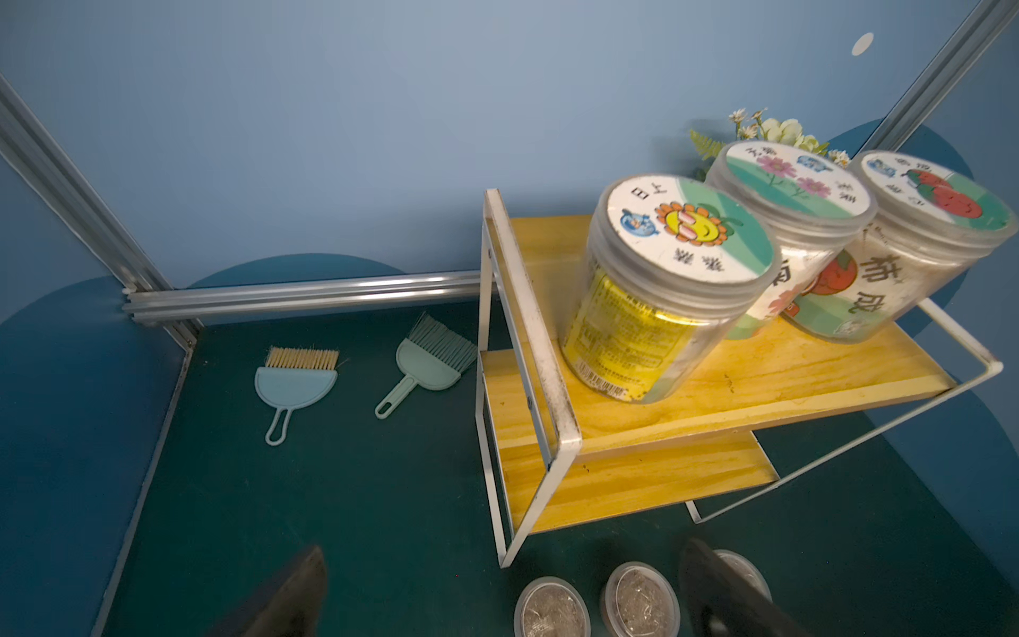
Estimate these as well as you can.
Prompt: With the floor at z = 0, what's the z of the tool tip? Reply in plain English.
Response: The drop is 0.400 metres.

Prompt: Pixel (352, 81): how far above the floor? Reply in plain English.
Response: It's 0.337 metres up.

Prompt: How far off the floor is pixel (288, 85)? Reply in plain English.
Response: It's 0.332 metres up.

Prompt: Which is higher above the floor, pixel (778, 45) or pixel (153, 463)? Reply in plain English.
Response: It's pixel (778, 45).

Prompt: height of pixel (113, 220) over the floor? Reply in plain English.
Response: It's 0.187 metres up.

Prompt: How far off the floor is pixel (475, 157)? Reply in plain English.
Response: It's 0.254 metres up.

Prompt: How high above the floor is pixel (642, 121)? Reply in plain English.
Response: It's 0.299 metres up.

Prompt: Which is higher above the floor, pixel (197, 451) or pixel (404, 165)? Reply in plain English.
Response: It's pixel (404, 165).

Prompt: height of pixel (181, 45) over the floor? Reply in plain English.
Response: It's 0.362 metres up.

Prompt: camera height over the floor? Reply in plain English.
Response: It's 0.506 metres up.

